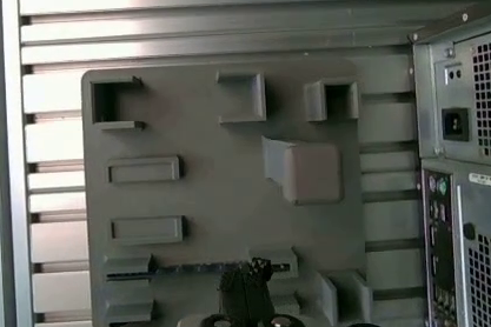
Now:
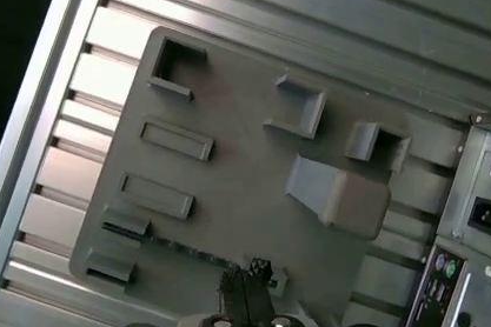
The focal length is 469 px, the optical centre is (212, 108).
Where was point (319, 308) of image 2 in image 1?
[339, 272]
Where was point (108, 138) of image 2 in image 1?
[83, 194]
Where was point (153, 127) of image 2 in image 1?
[118, 168]
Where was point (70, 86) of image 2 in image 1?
[27, 160]
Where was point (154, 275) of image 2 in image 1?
[174, 304]
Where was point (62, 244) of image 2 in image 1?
[80, 309]
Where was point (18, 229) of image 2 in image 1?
[33, 312]
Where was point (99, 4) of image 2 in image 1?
[23, 73]
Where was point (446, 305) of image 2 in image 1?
[450, 222]
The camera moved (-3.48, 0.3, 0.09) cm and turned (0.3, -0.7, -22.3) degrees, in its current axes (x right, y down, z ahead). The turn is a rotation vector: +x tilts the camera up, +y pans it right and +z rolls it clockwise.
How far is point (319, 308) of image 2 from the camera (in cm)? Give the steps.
Match in image 1: (339, 272)
Lens distortion: small
With the camera's turn undone = (339, 272) rotated by (-0.3, 0.7, 22.3) degrees = (273, 312)
Shift in x = 273 - 319 = -46 px
Pixels from centre = 273 - 212 = 61 px
Depth = (focal length * move right - pixels from centre * move ahead) / shift = (469 * (-3.48) - 61 * 0.09) / (-46) = (-1632.12 - 5.49) / (-46) = -1637.61 / (-46) = 35.6 cm
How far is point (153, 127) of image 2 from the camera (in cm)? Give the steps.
Match in image 1: (118, 168)
Lens distortion: small
With the camera's turn undone = (118, 168) rotated by (-0.3, 0.7, 22.3) degrees = (108, 131)
Shift in x = 108 - 153 = -45 px
Pixels from centre = 108 - 212 = -104 px
Depth = (focal length * move right - pixels from centre * move ahead) / shift = (469 * (-3.48) - (-104) * 0.09) / (-45) = (-1632.12 - (-9.36)) / (-45) = -1622.76 / (-45) = 36.1 cm
